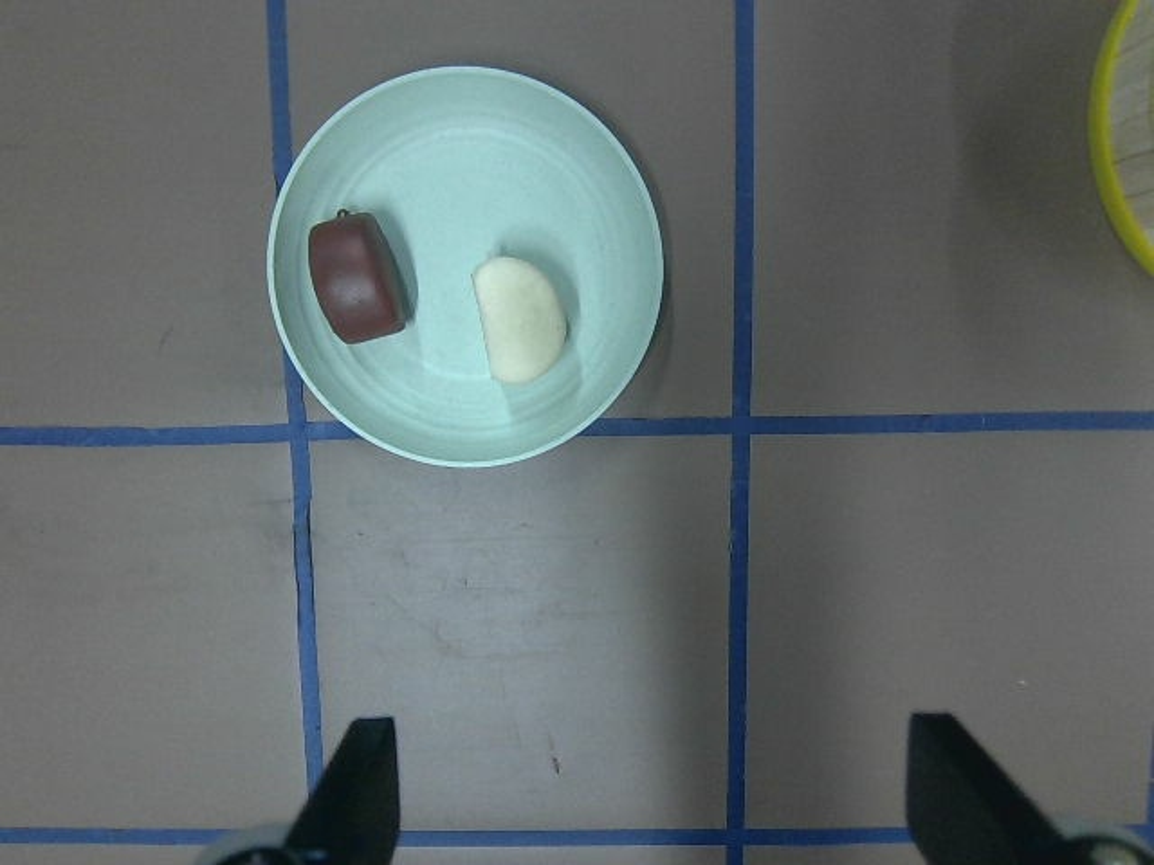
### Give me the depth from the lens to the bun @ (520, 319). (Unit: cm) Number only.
40.7

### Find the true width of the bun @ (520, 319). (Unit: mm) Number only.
40

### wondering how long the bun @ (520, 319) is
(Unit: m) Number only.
0.061

